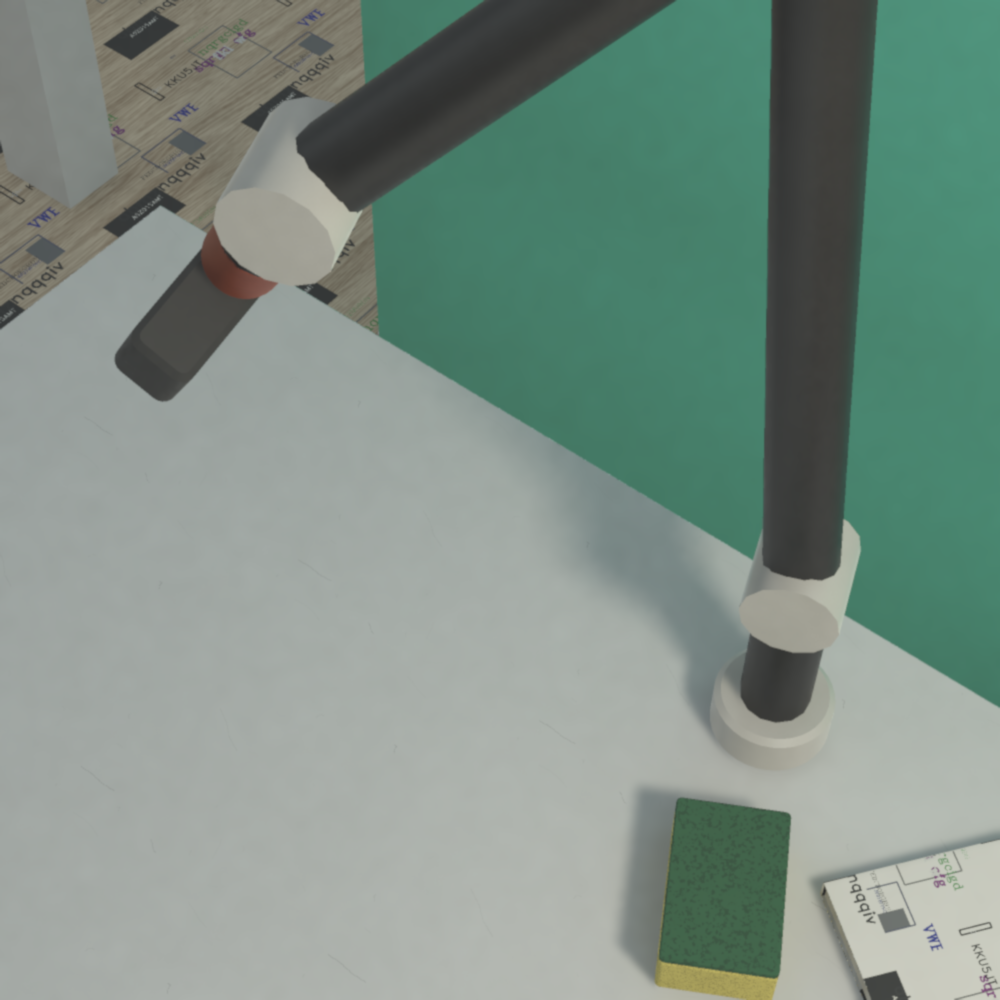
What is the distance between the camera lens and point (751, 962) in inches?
43.90

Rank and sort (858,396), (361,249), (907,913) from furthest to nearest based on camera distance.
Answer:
(361,249)
(858,396)
(907,913)

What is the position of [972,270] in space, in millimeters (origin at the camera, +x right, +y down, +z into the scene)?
(336, -163, 1402)

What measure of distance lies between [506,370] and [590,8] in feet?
3.496

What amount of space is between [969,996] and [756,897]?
13.3 cm

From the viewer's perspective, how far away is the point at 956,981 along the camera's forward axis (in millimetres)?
1135

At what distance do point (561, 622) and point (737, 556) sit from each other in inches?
5.23

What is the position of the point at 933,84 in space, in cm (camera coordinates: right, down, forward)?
(28.9, -27.7, 131.7)

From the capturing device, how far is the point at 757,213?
1.506 m

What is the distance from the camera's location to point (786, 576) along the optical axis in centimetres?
110.3

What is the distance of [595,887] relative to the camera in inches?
46.72

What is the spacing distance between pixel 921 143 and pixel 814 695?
15.71 inches

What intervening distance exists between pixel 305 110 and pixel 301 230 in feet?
0.196

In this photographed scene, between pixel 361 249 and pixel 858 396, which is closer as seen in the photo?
pixel 858 396

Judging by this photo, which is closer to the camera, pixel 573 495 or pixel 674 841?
pixel 674 841

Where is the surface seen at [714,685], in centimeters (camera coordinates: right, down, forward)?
(13.5, 11.7, 124.0)

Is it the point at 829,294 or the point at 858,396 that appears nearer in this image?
the point at 829,294

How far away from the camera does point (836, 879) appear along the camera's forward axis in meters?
1.175

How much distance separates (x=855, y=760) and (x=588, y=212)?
58.2 centimetres

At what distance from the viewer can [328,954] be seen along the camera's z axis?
1.158 meters

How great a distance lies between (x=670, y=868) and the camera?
3.776 feet

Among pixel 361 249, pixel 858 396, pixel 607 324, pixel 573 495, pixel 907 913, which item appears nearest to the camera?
pixel 907 913

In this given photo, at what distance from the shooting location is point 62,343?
1.456 meters
